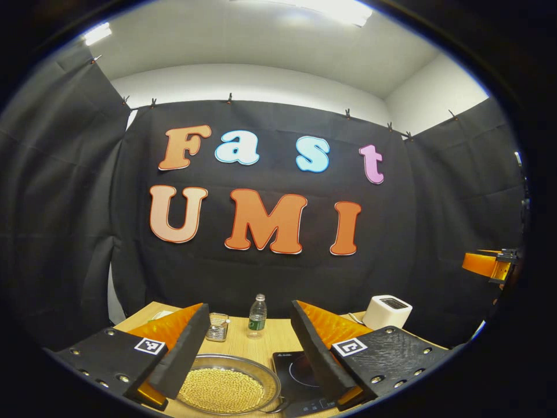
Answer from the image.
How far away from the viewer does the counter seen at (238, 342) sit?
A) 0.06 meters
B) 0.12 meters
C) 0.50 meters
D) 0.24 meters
C
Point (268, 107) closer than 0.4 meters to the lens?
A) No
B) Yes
A
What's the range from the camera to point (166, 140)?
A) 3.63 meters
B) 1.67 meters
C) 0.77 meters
C
